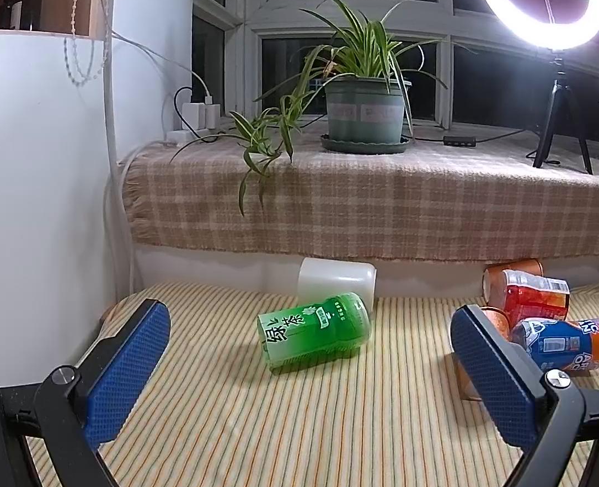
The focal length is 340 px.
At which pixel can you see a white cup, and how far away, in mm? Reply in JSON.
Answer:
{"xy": [336, 282], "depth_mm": 418}

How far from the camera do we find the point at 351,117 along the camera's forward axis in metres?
0.49

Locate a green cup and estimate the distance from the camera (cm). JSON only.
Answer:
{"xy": [314, 333], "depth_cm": 34.6}

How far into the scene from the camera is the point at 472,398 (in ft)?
0.96

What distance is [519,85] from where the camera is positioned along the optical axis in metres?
0.99

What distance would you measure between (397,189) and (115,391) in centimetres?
40.7

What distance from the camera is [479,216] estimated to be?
42.3 centimetres

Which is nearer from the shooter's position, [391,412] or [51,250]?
[391,412]

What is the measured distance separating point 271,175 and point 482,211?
29.5cm

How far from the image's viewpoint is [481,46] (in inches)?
37.10

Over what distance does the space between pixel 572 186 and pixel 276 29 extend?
1029 millimetres

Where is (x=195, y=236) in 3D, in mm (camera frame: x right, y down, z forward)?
(-153, -9, 486)

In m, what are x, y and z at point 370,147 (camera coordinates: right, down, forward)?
(0.106, -0.142, 0.484)

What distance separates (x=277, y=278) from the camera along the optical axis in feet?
1.64

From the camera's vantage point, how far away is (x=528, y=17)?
1.226 ft

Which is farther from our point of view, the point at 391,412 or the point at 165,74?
the point at 165,74

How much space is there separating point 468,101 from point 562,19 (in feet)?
2.37

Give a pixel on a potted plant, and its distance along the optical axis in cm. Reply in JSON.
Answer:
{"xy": [364, 107], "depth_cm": 47.9}

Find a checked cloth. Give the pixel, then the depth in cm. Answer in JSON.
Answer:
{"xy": [388, 202], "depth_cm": 43.3}

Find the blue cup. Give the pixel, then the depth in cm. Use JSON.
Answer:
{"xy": [563, 345], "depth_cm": 27.2}

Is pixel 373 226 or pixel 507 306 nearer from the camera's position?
pixel 507 306

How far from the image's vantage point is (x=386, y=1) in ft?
3.00
